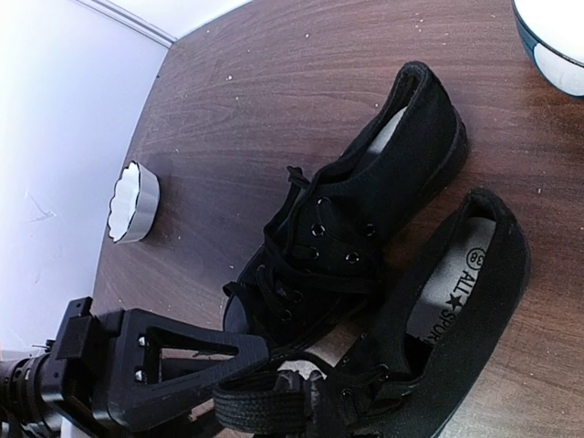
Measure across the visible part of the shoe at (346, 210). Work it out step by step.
Physical size ≈ 7.8 cm
Edge pixels: (289, 176), (391, 237)
Apparent size = sqrt((391 - 289)^2 + (237 - 176)^2) = 119 px
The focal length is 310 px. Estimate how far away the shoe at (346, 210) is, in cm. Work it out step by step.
Depth = focal length * physical size / apparent size = 310 * 7.8 / 119 = 20.3 cm
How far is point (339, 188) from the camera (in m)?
0.178
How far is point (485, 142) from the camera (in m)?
0.184
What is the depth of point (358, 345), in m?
0.168
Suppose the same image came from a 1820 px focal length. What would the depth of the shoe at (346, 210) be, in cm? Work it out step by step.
Depth = focal length * physical size / apparent size = 1820 * 7.8 / 119 = 119.3 cm
